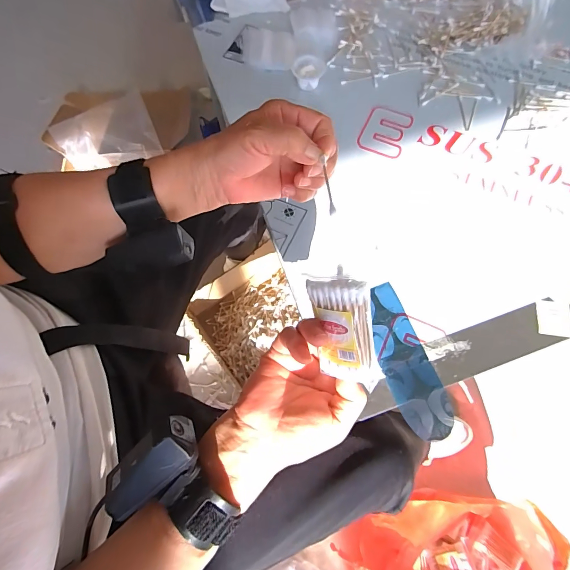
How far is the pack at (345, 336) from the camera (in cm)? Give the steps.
Opposite edges: (341, 265), (363, 385)
Physical span ≈ 8.9 cm
Span in pixels = √((363 - 341)² + (385 - 265)²) = 122 px
Focal length ≈ 330 px
Depth = focal length · physical span / span in pixels = 330 · 8.9 / 122 = 24.1 cm
